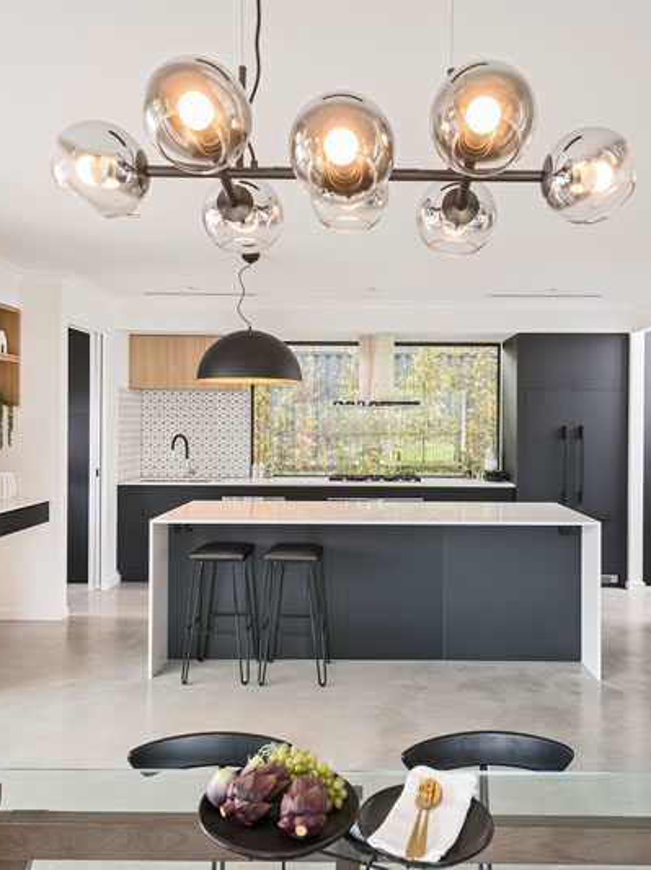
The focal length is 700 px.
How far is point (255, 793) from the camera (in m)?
1.28
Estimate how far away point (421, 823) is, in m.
1.43
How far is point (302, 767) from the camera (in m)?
1.34
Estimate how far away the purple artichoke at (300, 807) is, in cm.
125.0
